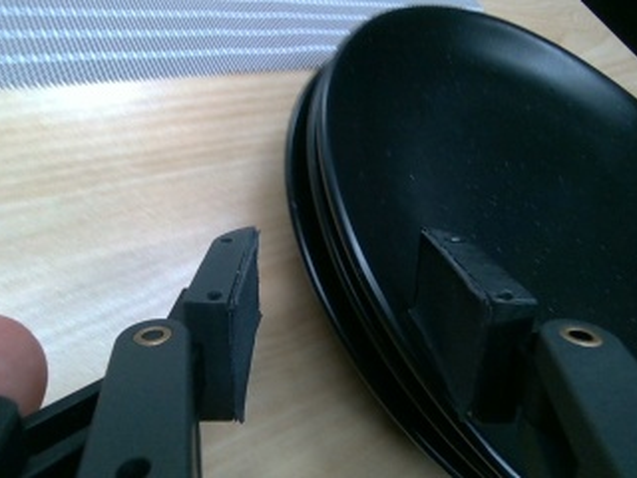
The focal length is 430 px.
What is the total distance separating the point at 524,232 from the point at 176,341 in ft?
0.543

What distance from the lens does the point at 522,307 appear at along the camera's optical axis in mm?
72

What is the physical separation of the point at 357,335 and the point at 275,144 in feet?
0.329

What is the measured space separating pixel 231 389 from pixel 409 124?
14.1cm

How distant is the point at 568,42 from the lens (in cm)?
36.5

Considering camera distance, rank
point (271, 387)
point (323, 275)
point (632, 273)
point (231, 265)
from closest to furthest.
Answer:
point (231, 265) → point (323, 275) → point (271, 387) → point (632, 273)

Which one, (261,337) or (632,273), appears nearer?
(261,337)

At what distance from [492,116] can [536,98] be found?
0.097ft

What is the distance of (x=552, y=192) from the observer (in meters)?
0.203

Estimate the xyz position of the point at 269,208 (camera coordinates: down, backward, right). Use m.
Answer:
(-0.011, -0.158, -0.018)

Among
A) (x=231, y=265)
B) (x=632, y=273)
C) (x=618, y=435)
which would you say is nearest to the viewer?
(x=618, y=435)

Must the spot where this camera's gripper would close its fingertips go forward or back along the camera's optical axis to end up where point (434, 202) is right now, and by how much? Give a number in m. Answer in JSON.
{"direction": "forward", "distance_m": 0.059}

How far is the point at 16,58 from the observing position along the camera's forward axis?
0.146 metres

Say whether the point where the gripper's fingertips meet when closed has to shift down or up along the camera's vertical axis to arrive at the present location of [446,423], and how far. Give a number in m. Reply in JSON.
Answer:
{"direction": "down", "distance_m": 0.031}

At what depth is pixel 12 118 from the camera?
135 mm

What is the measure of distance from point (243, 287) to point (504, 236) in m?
0.138

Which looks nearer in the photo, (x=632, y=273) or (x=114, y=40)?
(x=114, y=40)

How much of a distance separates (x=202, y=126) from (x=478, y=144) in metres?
0.121

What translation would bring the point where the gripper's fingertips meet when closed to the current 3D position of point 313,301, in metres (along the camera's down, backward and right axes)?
(0.014, -0.032, -0.007)

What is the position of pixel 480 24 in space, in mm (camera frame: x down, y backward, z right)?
(-99, -202, 75)

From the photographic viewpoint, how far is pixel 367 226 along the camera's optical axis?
13.7 cm

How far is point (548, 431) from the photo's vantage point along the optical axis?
6.7cm

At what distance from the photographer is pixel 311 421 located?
4.97 inches

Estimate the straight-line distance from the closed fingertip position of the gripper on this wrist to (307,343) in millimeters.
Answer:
36

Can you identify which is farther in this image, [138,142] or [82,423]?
[138,142]

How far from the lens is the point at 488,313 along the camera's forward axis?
0.072 m

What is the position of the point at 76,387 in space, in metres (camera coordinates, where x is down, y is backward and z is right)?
(0.038, -0.106, -0.061)
